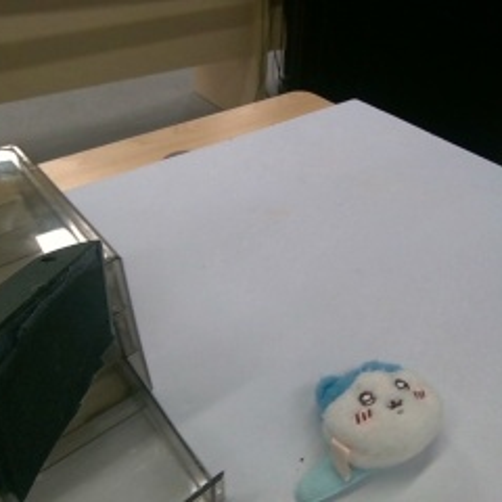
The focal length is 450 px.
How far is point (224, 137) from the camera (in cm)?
53.1
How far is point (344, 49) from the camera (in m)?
1.231
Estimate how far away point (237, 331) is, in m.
0.289
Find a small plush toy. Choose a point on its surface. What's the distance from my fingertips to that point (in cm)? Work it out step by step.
Where the fingertips would meet: pixel (319, 277), depth ≈ 11.2 cm
Small plush toy: pixel (377, 402), depth ≈ 21.8 cm
Ahead = object depth - fingertip depth = 21.8 - 11.2 = 10.6 cm
Right of the fingertips ≈ 3.8 cm
Down from the fingertips ≈ 6.7 cm
Distance = √(ahead² + right² + down²) = √(10.6² + 3.8² + 6.7²) = 13.1 cm
